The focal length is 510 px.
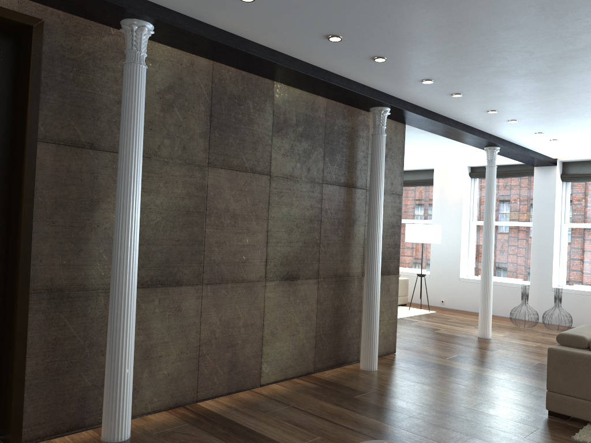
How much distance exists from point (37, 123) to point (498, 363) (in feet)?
18.2

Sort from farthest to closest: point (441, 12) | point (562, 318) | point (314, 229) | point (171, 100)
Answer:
1. point (562, 318)
2. point (314, 229)
3. point (171, 100)
4. point (441, 12)

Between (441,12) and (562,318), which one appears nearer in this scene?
(441,12)

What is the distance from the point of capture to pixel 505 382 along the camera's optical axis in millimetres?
5395

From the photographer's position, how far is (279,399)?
4.51 metres

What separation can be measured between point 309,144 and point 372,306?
6.21 ft

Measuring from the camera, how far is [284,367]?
5.05 meters

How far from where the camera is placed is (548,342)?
300 inches

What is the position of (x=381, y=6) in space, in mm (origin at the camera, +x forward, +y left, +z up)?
(3363, -567, 1416)

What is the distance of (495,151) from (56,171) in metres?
6.37

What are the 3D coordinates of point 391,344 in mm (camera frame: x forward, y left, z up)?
(6389, -1200, -1538)

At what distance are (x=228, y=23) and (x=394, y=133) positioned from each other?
310 cm

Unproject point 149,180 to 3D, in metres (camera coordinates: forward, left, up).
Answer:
(3.96, 1.13, 0.32)

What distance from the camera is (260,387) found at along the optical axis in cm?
484

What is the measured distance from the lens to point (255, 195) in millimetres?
4738

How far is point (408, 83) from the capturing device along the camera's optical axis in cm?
506

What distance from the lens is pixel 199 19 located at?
3.73 m

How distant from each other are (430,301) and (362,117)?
628 centimetres

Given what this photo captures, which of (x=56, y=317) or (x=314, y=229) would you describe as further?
(x=314, y=229)

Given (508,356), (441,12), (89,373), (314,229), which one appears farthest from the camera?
(508,356)

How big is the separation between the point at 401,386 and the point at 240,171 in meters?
2.64

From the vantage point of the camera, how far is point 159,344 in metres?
4.05

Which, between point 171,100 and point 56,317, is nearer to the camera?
point 56,317
